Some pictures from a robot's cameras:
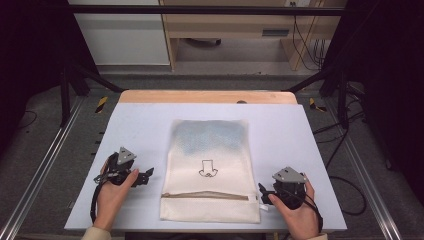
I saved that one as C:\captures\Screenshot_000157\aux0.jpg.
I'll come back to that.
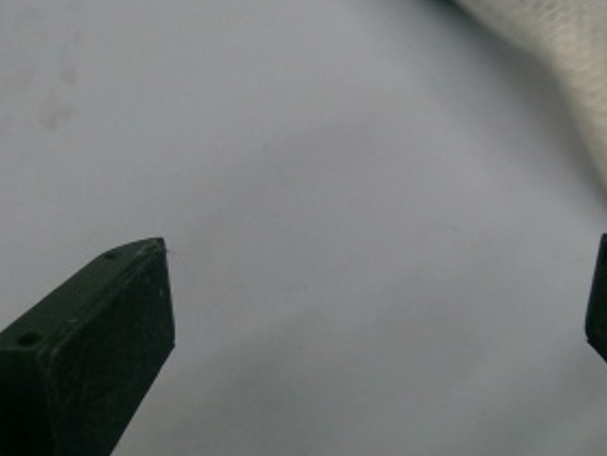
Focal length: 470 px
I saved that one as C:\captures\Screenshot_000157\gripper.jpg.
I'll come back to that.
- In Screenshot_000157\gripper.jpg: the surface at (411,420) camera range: 11.5 centimeters
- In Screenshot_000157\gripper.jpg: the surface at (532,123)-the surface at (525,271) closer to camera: the surface at (525,271)
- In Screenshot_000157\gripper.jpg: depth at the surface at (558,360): 11.7 centimeters
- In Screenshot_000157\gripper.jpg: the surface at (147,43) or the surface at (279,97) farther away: the surface at (147,43)
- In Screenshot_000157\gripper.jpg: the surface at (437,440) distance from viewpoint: 11.2 centimeters
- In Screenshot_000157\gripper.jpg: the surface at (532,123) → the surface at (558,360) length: 8.1 centimeters
